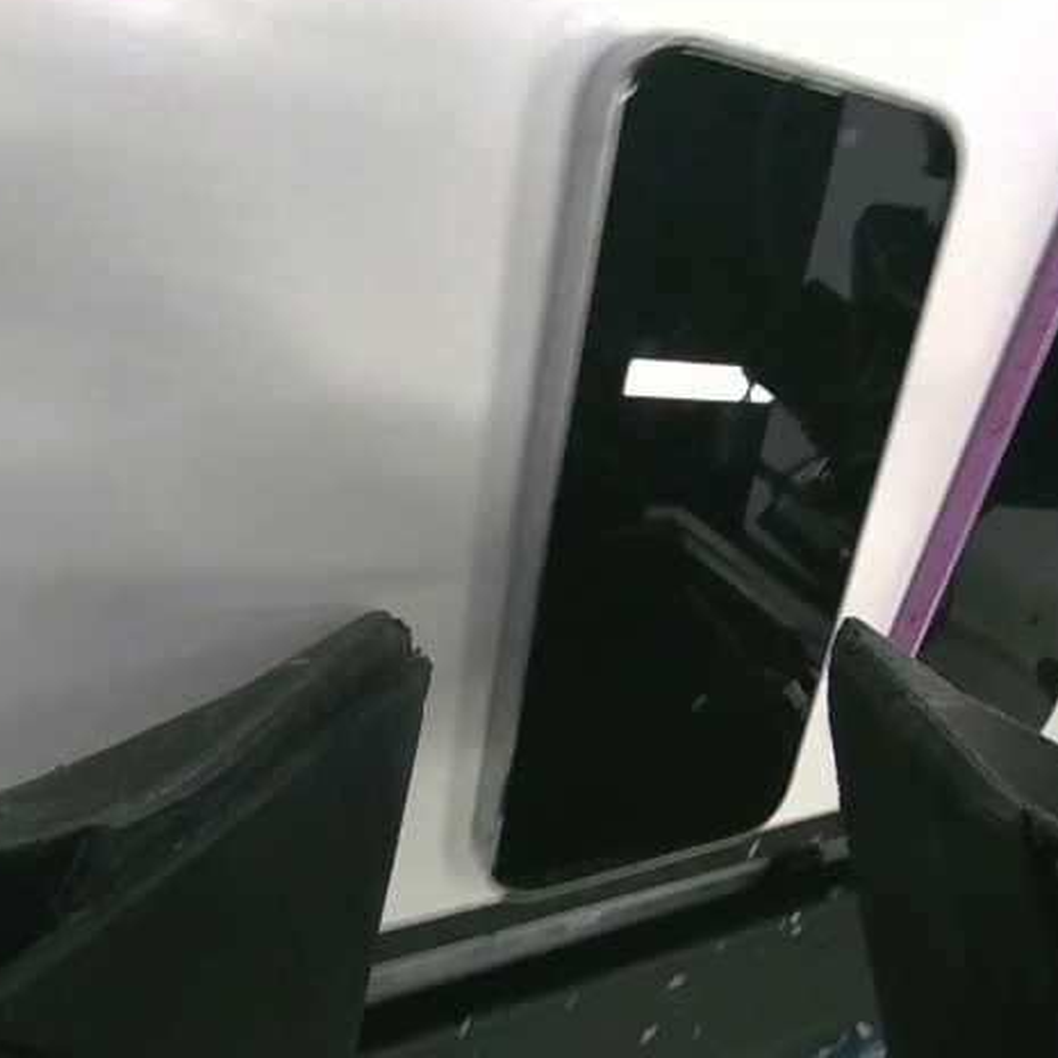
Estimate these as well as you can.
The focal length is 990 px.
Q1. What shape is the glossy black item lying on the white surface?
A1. A rectangle with rounded corners

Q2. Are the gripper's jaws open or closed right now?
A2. They are open

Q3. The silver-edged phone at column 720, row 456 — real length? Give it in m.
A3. Approximately 0.14 m

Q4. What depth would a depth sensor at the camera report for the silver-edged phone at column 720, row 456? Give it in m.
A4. Approximately 0.16 m

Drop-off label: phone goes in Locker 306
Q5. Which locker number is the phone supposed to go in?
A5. The phone is supposed to go in locker 306.

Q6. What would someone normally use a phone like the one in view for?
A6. Making calls and sending messages

